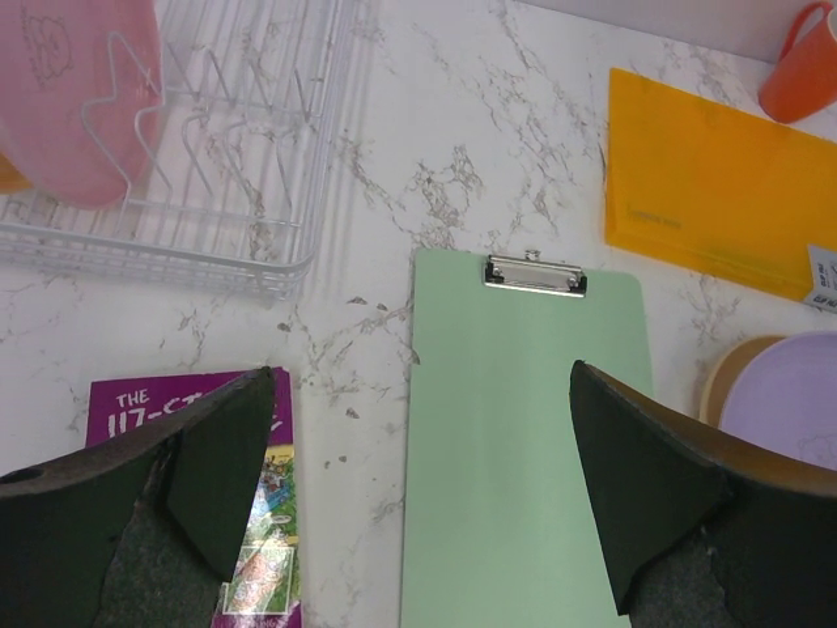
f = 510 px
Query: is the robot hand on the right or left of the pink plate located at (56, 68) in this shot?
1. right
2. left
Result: 1
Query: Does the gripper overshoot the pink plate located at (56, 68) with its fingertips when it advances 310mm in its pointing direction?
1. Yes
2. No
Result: 1
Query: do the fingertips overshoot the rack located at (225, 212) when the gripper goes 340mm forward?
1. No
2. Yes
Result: 2
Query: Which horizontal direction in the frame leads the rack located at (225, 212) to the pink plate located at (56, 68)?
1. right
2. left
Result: 2
